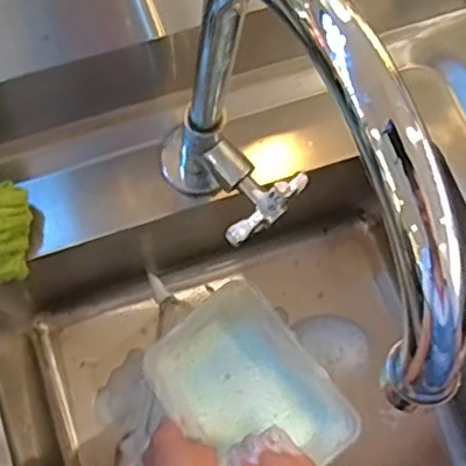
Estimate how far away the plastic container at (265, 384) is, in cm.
57.7
